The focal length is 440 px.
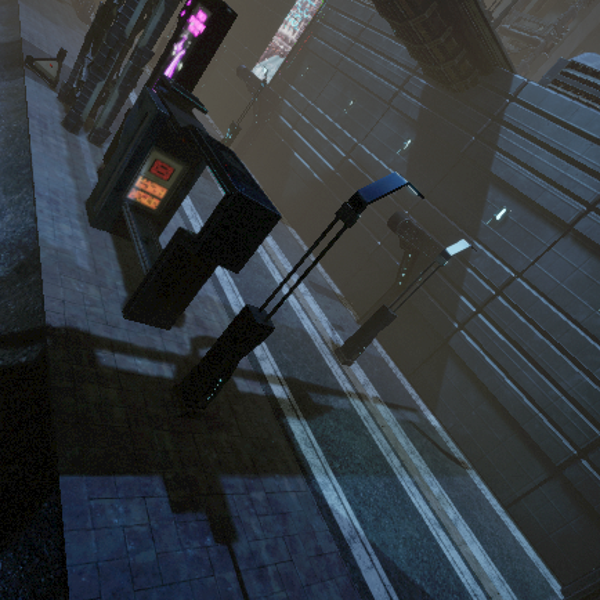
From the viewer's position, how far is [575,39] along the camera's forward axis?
1293 inches

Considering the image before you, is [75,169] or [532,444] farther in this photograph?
[532,444]

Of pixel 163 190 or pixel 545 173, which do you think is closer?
pixel 163 190

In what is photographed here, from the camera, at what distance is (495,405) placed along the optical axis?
1640cm

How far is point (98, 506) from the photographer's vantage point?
5.74 m

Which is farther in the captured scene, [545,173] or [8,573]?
[545,173]

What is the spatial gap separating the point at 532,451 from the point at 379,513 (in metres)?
8.04

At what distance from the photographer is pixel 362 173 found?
78.6 ft

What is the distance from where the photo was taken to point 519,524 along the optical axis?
48.5ft

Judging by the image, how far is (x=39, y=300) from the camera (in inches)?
322

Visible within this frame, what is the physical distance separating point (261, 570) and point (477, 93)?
2111 cm

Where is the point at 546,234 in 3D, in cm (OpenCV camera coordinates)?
(917, -239, 1702)

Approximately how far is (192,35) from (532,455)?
16.7 meters

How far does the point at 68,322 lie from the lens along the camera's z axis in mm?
8040

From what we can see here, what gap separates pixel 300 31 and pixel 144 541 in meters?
34.0

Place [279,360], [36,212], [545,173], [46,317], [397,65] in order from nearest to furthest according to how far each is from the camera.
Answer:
[46,317]
[36,212]
[279,360]
[545,173]
[397,65]

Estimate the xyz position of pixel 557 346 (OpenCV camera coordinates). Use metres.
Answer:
(8.93, 1.66, 15.66)

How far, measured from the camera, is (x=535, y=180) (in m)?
17.7

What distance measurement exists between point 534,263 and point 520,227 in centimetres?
157

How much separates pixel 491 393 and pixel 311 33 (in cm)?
2631

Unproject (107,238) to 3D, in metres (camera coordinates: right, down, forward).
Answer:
(-4.98, -1.55, 11.31)

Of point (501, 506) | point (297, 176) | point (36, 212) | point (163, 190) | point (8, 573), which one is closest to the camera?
point (8, 573)

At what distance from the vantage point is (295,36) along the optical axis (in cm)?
3202
